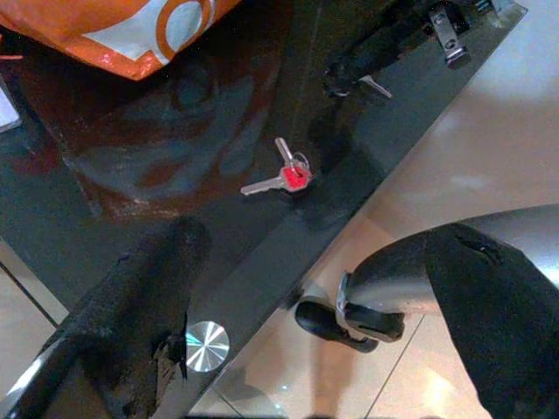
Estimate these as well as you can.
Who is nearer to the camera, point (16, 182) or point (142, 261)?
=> Point (142, 261)
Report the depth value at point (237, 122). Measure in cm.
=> ~27.6 cm
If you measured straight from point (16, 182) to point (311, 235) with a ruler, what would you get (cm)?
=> ~20.0 cm
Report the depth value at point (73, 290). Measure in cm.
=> ~21.0 cm
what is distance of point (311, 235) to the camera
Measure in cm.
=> ~24.3 cm
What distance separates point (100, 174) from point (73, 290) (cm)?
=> ~8.0 cm
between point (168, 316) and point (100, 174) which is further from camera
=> Point (100, 174)
